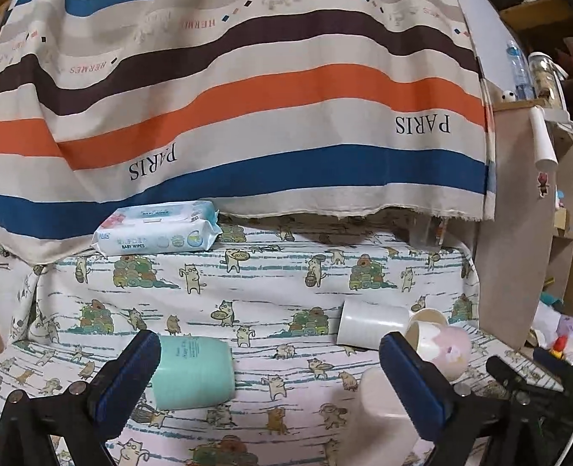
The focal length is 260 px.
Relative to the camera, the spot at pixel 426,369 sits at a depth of 0.073 m.
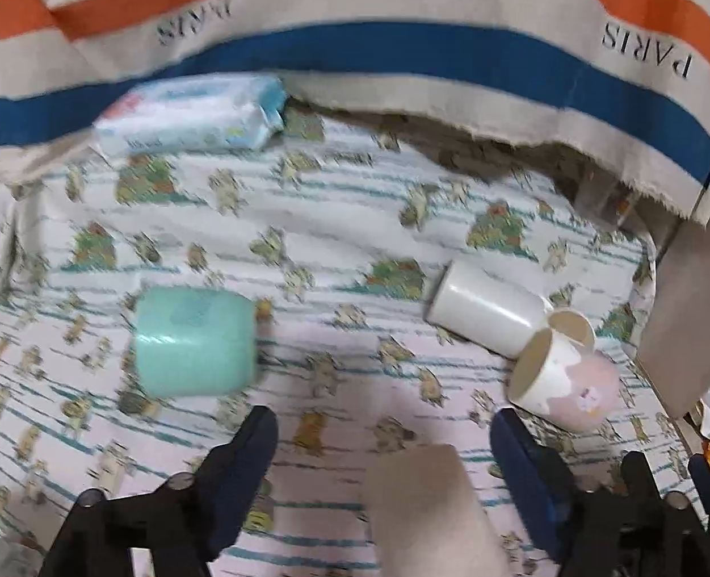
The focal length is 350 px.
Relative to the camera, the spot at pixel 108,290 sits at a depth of 0.359 m.
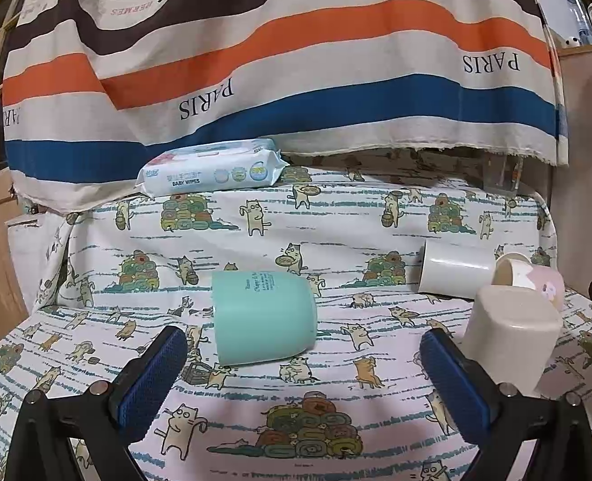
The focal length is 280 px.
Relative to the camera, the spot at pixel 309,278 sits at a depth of 0.413 m.
